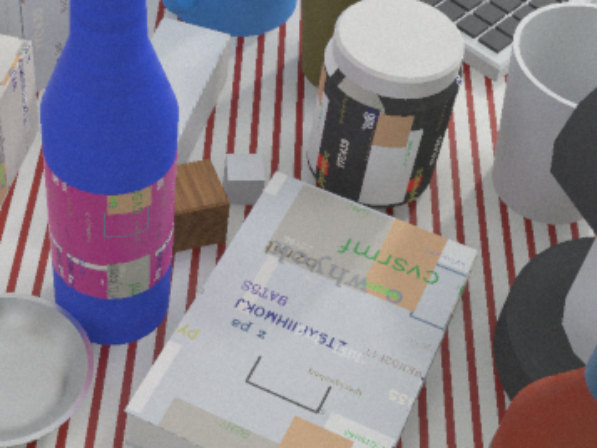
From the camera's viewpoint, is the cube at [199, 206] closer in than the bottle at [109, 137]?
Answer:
No
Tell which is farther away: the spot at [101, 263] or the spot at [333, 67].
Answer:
The spot at [333, 67]
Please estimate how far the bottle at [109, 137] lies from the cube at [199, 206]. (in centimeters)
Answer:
Approximately 13.6 centimeters
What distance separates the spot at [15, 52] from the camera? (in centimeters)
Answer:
Approximately 60.2 centimeters
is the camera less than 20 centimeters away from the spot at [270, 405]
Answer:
No
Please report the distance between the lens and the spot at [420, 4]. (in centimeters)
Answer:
Approximately 61.6 centimeters
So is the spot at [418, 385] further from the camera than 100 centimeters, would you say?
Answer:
No
